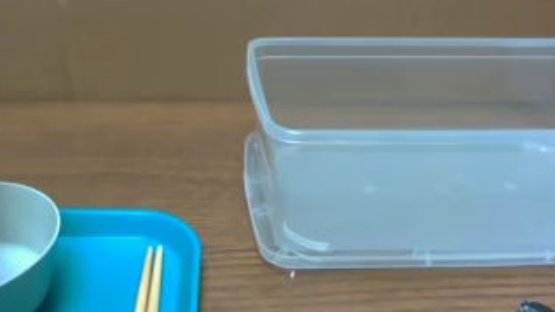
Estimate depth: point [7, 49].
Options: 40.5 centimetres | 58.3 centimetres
58.3 centimetres
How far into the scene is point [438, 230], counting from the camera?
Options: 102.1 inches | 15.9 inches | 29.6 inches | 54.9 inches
15.9 inches
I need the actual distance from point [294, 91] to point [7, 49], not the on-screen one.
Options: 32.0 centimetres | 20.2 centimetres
32.0 centimetres
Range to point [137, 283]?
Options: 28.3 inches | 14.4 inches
14.4 inches
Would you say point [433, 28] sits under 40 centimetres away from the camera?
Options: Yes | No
No
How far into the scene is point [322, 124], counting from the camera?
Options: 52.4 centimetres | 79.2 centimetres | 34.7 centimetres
52.4 centimetres
